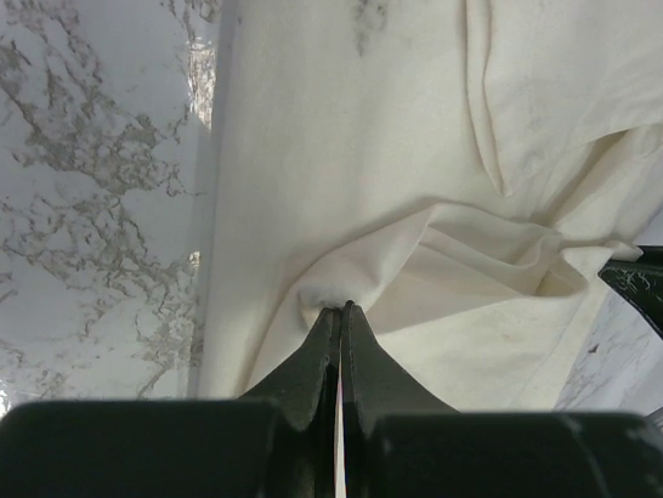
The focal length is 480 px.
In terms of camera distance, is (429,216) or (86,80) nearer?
(86,80)

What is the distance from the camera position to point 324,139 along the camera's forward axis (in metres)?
0.143

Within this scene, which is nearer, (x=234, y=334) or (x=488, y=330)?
(x=234, y=334)

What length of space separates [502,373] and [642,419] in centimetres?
24.9

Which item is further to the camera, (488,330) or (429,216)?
(488,330)

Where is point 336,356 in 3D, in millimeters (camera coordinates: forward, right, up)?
(102, 1, -23)

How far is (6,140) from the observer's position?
0.102 m

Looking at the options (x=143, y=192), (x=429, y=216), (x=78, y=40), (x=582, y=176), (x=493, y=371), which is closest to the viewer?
(x=78, y=40)

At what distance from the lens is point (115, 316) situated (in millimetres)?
139

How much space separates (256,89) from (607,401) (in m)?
0.505

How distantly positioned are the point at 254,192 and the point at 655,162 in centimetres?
21.0

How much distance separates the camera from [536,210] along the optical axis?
0.215 m

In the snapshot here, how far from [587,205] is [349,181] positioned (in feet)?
0.436

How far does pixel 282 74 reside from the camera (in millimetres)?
125

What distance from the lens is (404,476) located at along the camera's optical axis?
31 millimetres

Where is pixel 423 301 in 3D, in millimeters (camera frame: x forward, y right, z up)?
(194, 38, -22)

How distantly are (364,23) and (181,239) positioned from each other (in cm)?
7.8

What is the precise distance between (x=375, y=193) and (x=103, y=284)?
0.293ft

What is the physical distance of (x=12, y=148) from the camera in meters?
0.104

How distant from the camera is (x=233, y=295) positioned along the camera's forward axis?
156 mm

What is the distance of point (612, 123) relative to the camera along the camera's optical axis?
18.6cm

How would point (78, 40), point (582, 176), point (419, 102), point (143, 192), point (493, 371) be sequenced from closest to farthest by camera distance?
1. point (78, 40)
2. point (143, 192)
3. point (419, 102)
4. point (582, 176)
5. point (493, 371)

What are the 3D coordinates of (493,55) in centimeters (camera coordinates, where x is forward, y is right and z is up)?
(15.0, 5.2, 6.2)
